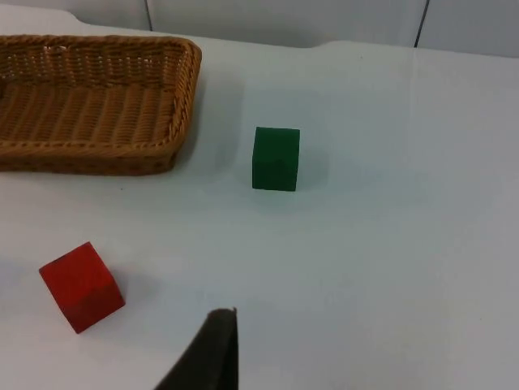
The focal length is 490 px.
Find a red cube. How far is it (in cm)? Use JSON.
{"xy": [82, 284], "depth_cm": 41.9}
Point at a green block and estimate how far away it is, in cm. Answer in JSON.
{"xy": [276, 145], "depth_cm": 52.1}
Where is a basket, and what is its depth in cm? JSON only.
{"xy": [92, 105], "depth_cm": 62.0}
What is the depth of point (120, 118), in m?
0.605
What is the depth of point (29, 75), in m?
0.641
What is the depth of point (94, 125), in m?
0.598
